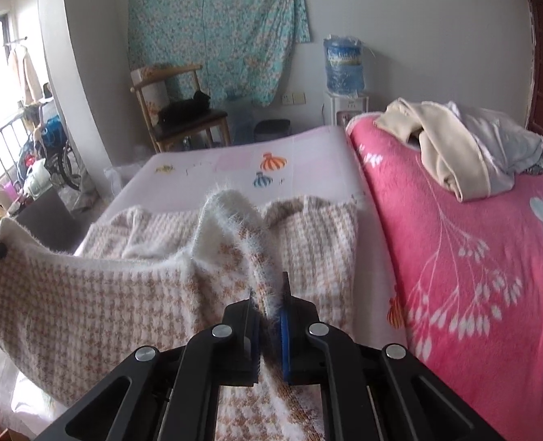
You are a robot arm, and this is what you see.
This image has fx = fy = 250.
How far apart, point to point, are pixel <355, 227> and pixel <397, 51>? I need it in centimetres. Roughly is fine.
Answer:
175 centimetres.
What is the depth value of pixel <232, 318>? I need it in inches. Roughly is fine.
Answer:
3 inches.
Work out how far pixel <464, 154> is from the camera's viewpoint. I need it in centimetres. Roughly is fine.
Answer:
35 centimetres.
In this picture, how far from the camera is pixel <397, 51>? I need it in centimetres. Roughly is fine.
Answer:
131 centimetres.
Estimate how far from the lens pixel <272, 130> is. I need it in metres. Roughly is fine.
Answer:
1.51 metres.
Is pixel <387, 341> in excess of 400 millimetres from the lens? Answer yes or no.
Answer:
No.
